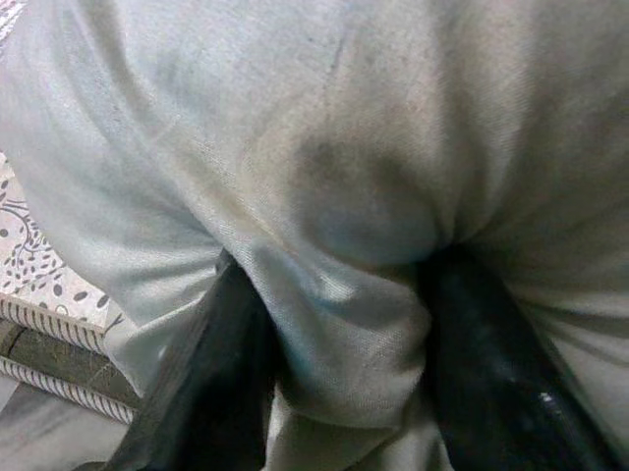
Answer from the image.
depth from camera for the spot at pixel (285, 432)
Close to 8.0 centimeters.

I need the depth offset of the spot at pixel (157, 254) relative to the spot at pixel (369, 283), please.
Around 3.8 centimeters, I think.

Length of the straight line joining the spot at pixel (157, 254) and the spot at pixel (285, 432)?
About 5.4 centimeters, straight-line.

In this picture, how far from the camera is the spot at pixel (196, 171)?
It's 6.8 centimeters away.

Can you tell how far the spot at pixel (270, 69) is from the camera?
5.7 centimeters, roughly.

Depth estimate for the spot at pixel (375, 307), please.
It's about 6.7 centimeters away.

Any idea how far the spot at pixel (375, 307) is from the spot at pixel (369, 283)?
Looks like 0.5 centimeters.

